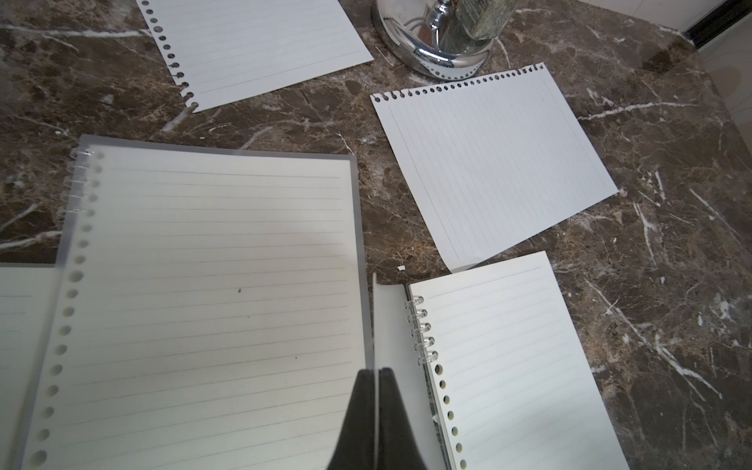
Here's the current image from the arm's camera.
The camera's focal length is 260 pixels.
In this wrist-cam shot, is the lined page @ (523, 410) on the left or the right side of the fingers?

right

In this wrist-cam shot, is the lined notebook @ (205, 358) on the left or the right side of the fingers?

left

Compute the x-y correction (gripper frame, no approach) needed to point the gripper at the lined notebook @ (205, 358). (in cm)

left by 10.4 cm, down by 5.0 cm

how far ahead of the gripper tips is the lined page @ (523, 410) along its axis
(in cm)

6.2 cm

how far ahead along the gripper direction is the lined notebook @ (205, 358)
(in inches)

2.0 in

